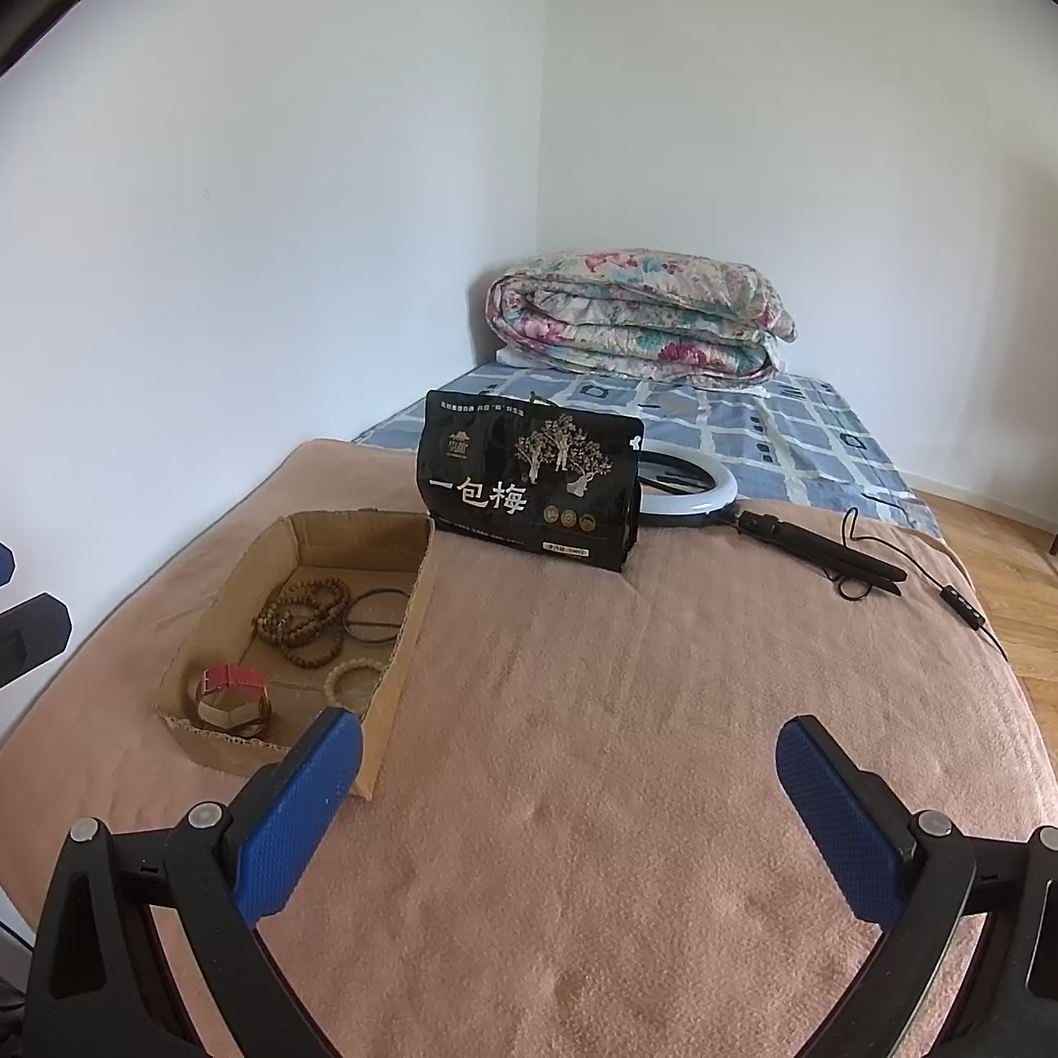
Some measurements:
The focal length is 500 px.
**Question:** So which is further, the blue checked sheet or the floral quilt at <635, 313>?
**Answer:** The floral quilt

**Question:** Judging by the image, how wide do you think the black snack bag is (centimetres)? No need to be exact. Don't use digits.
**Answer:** Fifteen centimetres

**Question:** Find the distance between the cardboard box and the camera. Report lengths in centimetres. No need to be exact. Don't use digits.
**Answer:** Forty-six centimetres

